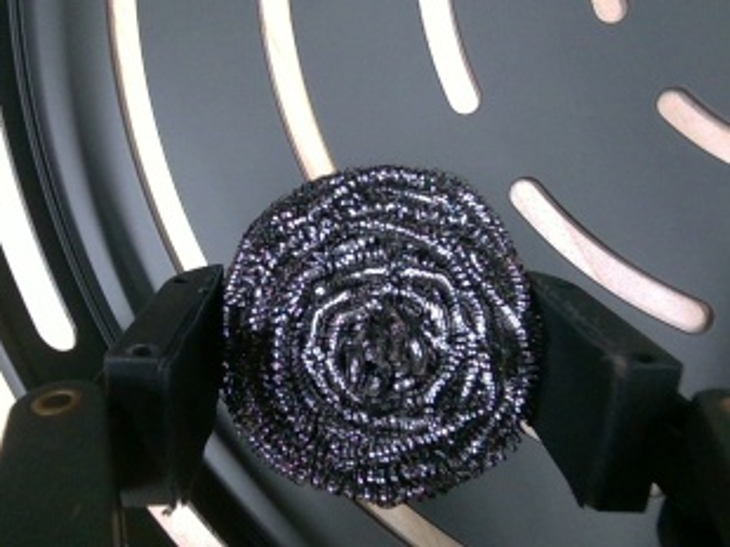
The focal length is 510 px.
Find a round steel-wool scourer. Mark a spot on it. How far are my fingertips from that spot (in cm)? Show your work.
Where the fingertips would meet: pixel (355, 293), depth ≈ 11.2 cm
Round steel-wool scourer: pixel (382, 331), depth ≈ 6.9 cm
Forward = object depth − fingertip depth = 6.9 − 11.2 = -4.3 cm
Right of the fingertips ≈ 0.0 cm
Down from the fingertips ≈ 0.3 cm
Total distance = √(forward² + right² + down²) = √((-4.3)² + 0.0² + 0.3²) = 4.3 cm
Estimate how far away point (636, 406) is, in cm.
6.3
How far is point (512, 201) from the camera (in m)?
0.128
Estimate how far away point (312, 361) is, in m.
0.070
